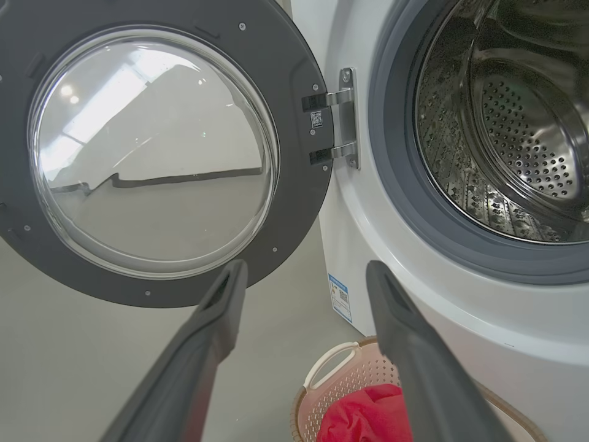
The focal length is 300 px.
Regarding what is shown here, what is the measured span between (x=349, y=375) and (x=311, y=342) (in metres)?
0.188

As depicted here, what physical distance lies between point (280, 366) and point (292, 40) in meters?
0.560

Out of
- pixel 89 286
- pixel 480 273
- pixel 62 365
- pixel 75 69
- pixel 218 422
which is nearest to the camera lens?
pixel 75 69

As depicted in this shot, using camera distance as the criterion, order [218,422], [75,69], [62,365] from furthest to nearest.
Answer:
[62,365]
[218,422]
[75,69]

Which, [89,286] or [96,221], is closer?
[96,221]

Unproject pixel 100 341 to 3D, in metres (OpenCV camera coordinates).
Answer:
(-0.470, 0.292, 0.724)

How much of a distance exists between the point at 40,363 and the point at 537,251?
968 mm

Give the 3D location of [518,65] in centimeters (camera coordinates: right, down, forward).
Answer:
(37.4, -26.0, 48.9)

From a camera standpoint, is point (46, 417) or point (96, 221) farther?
point (46, 417)

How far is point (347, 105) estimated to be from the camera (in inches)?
15.85

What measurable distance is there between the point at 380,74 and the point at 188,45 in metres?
0.217

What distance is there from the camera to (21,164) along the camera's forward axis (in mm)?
323

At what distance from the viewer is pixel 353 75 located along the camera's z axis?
0.378 meters

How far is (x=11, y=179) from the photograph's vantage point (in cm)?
32.6

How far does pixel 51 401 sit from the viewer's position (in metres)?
0.593

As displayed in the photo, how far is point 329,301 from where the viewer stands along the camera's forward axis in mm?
739

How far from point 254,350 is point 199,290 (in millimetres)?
282

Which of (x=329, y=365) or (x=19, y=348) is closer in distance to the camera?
(x=329, y=365)

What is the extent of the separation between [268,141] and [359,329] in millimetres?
434

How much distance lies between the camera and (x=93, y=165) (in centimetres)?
32.8

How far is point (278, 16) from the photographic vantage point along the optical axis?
333 mm

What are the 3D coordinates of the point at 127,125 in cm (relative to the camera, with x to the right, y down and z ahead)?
(-18.0, -10.3, 32.5)

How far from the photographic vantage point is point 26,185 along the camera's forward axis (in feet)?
1.085
